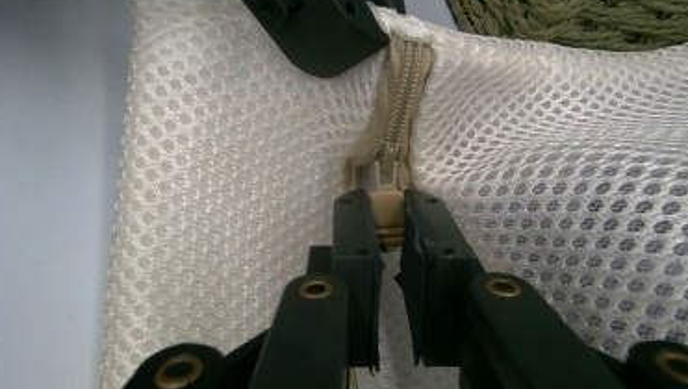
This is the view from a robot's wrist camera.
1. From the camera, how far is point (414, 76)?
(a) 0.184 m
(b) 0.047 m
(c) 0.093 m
c
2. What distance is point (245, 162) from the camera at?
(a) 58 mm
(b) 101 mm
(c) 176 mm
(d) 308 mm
b
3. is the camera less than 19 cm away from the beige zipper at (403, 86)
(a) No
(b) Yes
b
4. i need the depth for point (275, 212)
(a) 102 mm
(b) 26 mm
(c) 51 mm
a
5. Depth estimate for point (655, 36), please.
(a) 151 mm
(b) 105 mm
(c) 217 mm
a
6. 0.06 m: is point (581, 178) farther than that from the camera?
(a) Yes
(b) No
a
